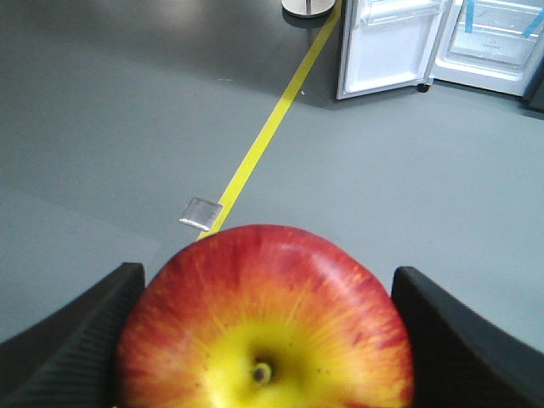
Query: which one closer to camera, the surface at column 47, row 75 or the surface at column 325, row 363? Answer in a sentence.
Result: The closer one is the surface at column 325, row 363.
Query: What's the depth to the surface at column 93, row 94? Answer in a sentence.
Result: It's about 1.86 meters away.
Query: Measure the straight-line distance from the surface at column 184, row 178 to the surface at column 253, row 83. Answer in a sentence.
Result: They're about 0.57 meters apart.
Query: What's the distance from my viewpoint to the surface at column 97, row 384? Answer in a sentence.
Result: The depth is 0.09 meters.
Query: Could you estimate how far the surface at column 253, row 83 is from the camera? Tell me briefly.
Result: Close to 1.83 meters.
